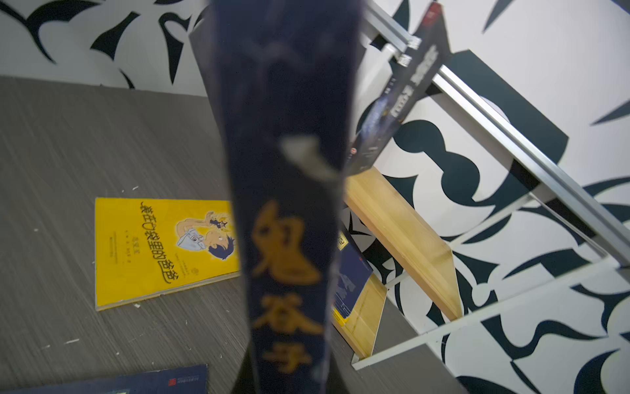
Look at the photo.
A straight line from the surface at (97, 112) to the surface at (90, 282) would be 31 centimetres long.
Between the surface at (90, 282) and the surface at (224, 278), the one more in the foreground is the surface at (90, 282).
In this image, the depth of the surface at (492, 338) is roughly 53 centimetres.
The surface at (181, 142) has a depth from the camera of 48 centimetres.
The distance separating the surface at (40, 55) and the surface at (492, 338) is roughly 110 centimetres.
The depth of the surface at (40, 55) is 41 centimetres.
